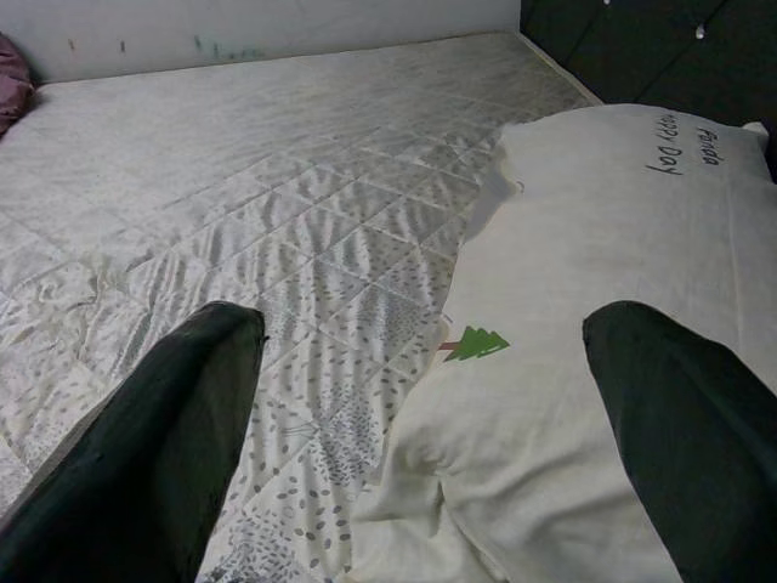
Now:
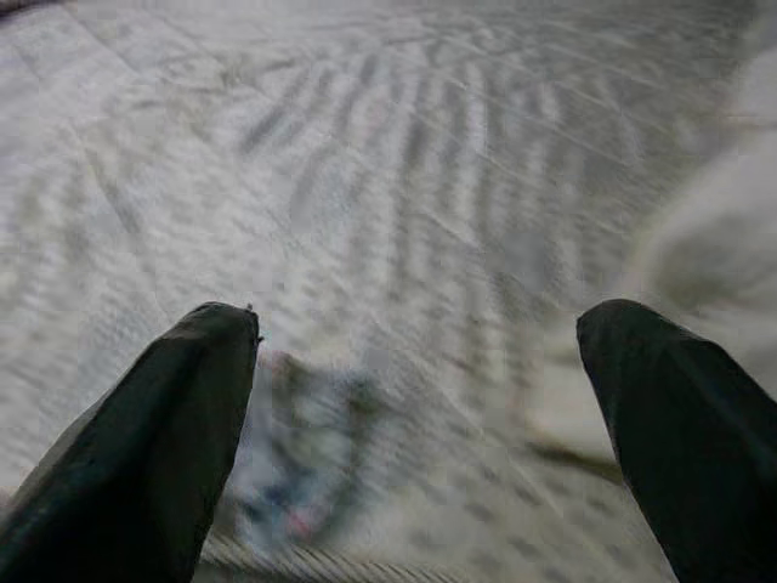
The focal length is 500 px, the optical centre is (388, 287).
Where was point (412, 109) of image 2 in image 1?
[255, 288]
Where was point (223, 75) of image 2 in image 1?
[92, 282]
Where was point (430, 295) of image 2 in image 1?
[282, 480]
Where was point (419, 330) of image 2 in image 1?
[276, 515]
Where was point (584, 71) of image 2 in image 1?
[389, 204]
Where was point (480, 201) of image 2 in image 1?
[313, 374]
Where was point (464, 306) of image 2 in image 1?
[306, 483]
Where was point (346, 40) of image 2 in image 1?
[194, 214]
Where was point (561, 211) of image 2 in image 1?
[372, 369]
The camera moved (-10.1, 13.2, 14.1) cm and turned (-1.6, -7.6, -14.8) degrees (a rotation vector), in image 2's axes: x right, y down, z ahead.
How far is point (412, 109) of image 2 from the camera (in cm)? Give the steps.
Match in image 1: (255, 288)
Lens distortion: small
Corrected for the turn = (255, 288) rotated by (1.6, 7.6, 14.8) degrees = (329, 250)
Parallax in y = 250 - 109 = 141 px
Pixels from centre = 250 - 287 = -37 px
Depth = (focal length * move down - pixels from centre * move ahead) / parallax = (500 * 13.2 - (-37) * 14.1) / 141 = (6600 - (-521.7)) / 141 = 7121.7 / 141 = 50.5 cm
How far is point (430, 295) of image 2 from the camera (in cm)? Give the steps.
Match in image 1: (282, 480)
Lens distortion: small
Corrected for the turn = (282, 480) rotated by (1.6, 7.6, 14.8) degrees = (308, 436)
Parallax in y = 436 - 295 = 141 px
Pixels from centre = 436 - 287 = 149 px
Depth = (focal length * move down - pixels from centre * move ahead) / parallax = (500 * 13.2 - 149 * 14.1) / 141 = (6600 - 2100.9) / 141 = 4499.1 / 141 = 31.9 cm
